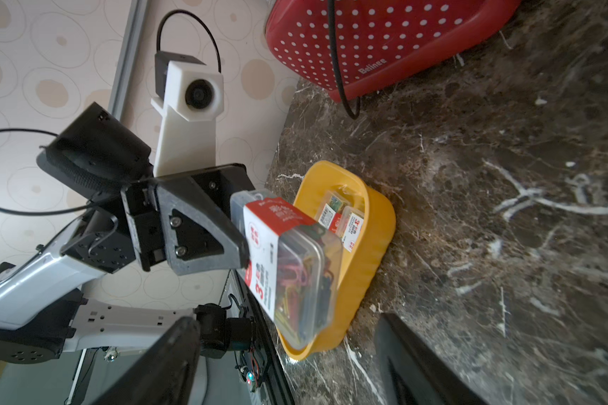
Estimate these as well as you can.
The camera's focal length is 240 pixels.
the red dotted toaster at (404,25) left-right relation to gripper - right
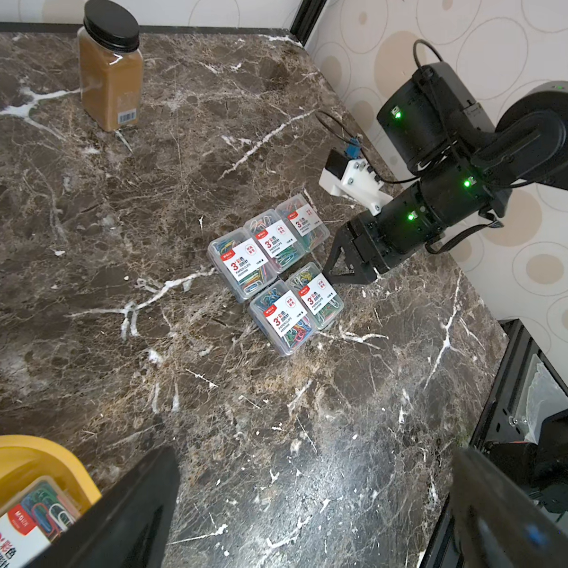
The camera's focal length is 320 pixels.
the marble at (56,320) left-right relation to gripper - left
